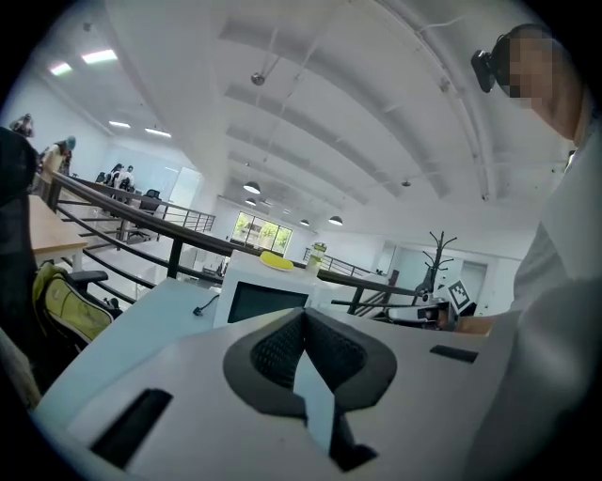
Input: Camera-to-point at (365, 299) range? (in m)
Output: 3.53
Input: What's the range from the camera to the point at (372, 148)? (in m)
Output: 2.84
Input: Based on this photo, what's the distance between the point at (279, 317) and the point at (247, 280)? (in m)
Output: 0.39
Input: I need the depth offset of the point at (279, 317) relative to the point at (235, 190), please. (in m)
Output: -5.99
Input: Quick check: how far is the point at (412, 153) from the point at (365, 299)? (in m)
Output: 3.68
